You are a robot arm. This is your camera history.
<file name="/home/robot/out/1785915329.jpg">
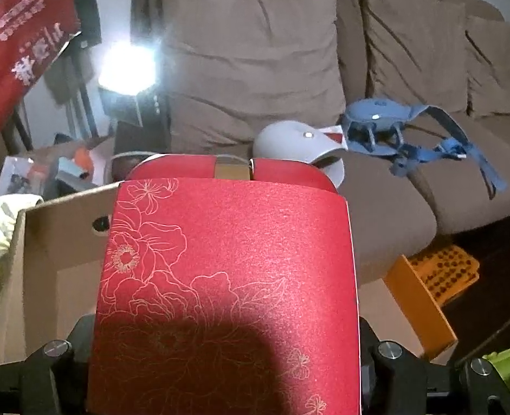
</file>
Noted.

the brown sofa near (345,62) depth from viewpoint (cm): 102
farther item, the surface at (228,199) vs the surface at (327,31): surface at (327,31)
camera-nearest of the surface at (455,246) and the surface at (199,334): surface at (199,334)
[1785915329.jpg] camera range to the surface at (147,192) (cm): 8
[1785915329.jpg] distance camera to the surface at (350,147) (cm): 87
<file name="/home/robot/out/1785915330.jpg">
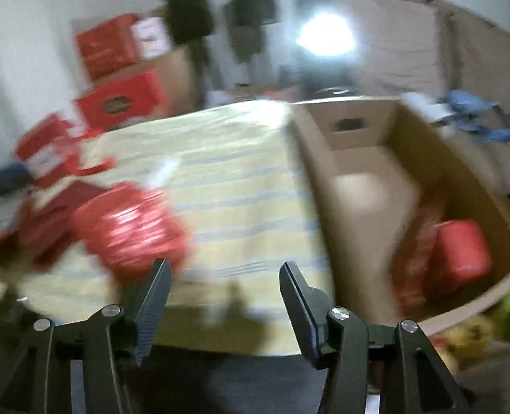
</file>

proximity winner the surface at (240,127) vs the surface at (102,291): surface at (102,291)
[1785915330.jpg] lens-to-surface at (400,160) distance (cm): 43
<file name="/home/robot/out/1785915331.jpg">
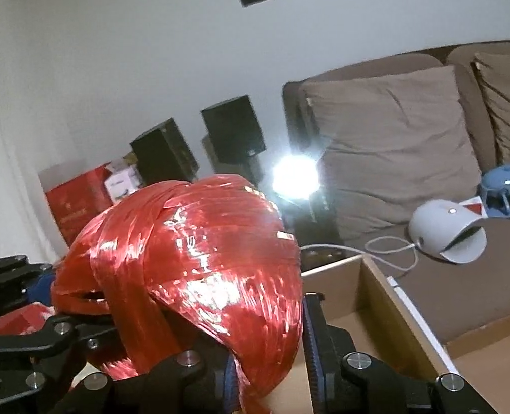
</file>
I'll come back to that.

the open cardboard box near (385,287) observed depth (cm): 38
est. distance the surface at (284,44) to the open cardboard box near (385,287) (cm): 107
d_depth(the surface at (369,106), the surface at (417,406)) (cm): 87
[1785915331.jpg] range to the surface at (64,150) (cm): 120
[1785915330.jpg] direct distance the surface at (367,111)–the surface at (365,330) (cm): 44
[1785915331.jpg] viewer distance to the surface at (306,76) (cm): 117
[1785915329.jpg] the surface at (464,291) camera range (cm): 92
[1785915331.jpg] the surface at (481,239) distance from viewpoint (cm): 63
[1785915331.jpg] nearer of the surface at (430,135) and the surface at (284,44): surface at (430,135)
